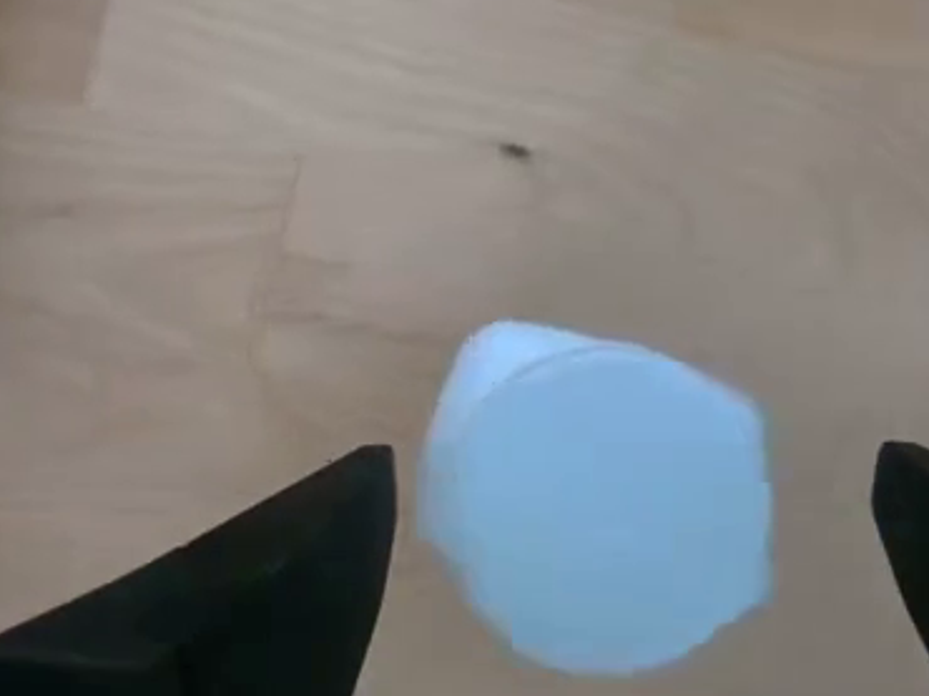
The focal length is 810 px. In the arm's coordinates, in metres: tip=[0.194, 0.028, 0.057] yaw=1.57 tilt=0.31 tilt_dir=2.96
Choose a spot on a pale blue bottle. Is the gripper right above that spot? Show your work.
Pale blue bottle: at (598, 496)
Going straight down, the gripper lands at: (635, 475)
Offset right in the picture ≈ -0.006 m
Offset up in the picture ≈ -0.001 m
Picture right, in the arm's axes = (cos(yaw), sin(yaw)) = (cos(1.57), sin(1.57)) = (0.001, 1.000)
Picture up, in the arm's axes = (-sin(yaw), cos(yaw)) = (-1.000, 0.001)
Move = offset right * picture right + offset up * picture up = -0.006 * (0.001, 1.000) + (-0.001) * (-1.000, 0.001) = (0.001, -0.006) m
New position = tip + move = (0.194, 0.028) + (0.001, -0.006) = (0.195, 0.022) m
Distance to move = sqrt(0.001^2 + (-0.006)^2) = 0.006 m
Lined up (within 0.02 m)? 0.006 < 0.02, so yes
